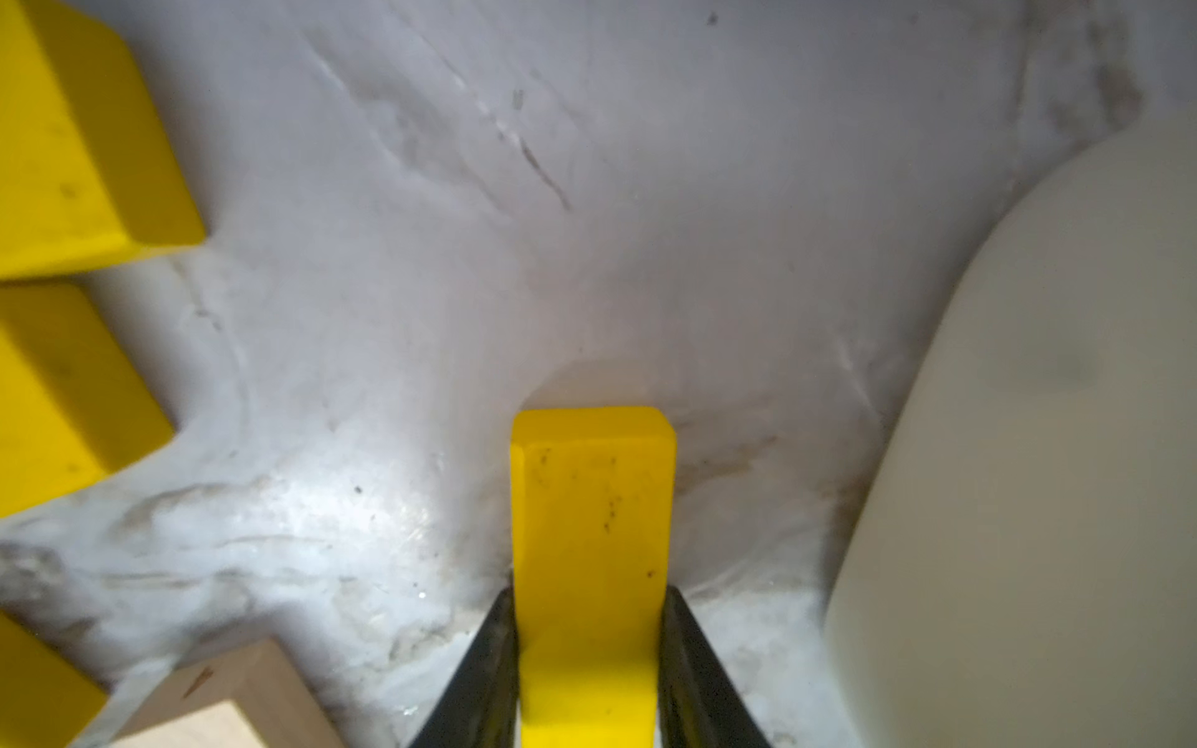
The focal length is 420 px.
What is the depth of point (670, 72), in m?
0.072
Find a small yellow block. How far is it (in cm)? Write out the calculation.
Position in the image: (592, 460)
Edges: (514, 577), (666, 577)
Size in the image = 666 - 514 = 152 px
Physical size ~ 2.9 cm
Distance = focal length * physical size / size in the image = 420 * 2.9 / 152 = 8.0 cm
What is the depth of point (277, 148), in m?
0.068
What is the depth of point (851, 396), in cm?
9.1
